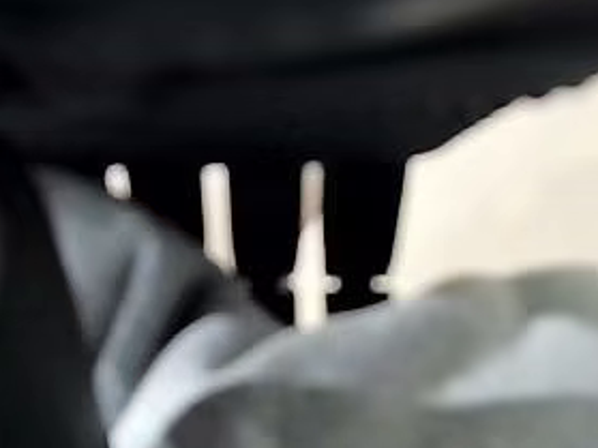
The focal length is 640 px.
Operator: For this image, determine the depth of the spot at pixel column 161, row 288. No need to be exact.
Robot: ~12 cm
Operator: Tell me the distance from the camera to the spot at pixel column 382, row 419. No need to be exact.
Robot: ~10 cm
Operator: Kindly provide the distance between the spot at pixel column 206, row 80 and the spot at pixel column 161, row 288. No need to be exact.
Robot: ~6 cm
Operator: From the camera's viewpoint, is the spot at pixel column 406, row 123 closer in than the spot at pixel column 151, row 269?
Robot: yes
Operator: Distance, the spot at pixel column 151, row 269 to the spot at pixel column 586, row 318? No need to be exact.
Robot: ~8 cm
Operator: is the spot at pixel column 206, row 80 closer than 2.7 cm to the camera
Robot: no
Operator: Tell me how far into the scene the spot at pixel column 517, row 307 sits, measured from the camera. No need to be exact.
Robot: ~11 cm
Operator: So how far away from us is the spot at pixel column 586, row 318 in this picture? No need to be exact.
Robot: ~11 cm
